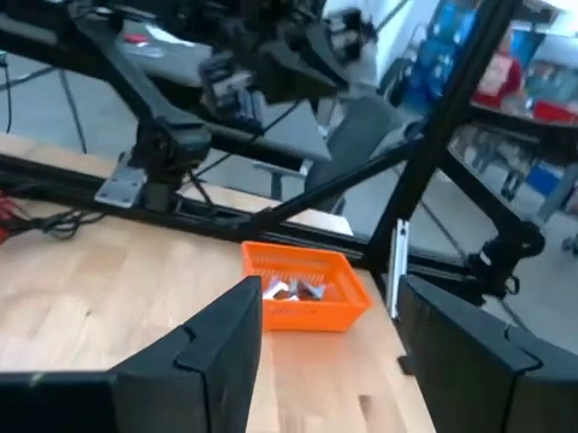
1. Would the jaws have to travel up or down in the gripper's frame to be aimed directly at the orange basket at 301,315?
Go down.
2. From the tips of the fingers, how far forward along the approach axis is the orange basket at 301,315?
Something like 0.299 meters.
